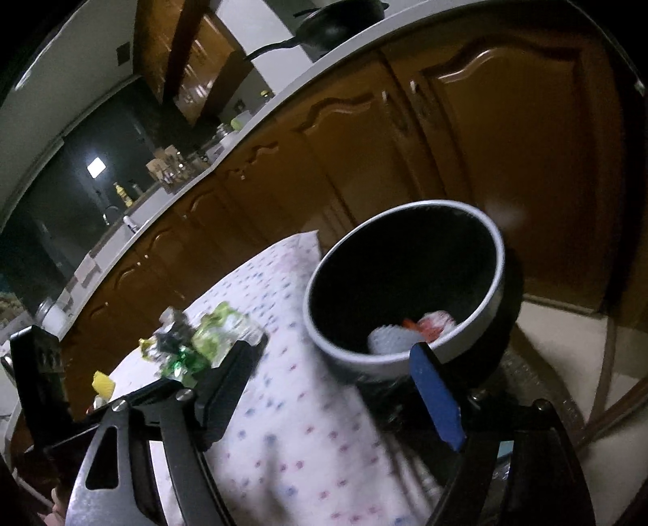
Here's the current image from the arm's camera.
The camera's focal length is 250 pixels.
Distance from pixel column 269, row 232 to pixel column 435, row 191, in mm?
1181 mm
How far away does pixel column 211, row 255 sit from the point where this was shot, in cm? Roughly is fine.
147 cm
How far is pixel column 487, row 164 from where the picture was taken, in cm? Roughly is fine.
40 cm
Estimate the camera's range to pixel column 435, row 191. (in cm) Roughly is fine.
55 cm
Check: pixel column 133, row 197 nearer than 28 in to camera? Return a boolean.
False
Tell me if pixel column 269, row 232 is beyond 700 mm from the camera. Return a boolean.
True
